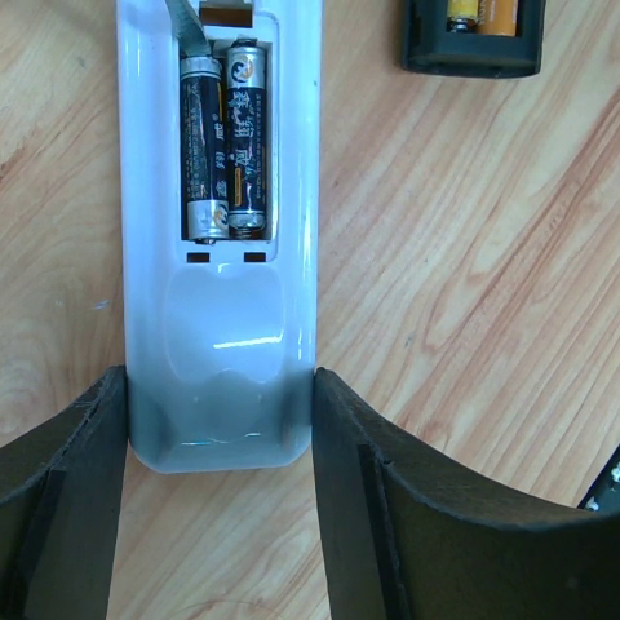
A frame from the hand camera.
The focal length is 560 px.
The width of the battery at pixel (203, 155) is 1.0 centimeters.
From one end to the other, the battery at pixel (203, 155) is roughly 4.3 centimeters.
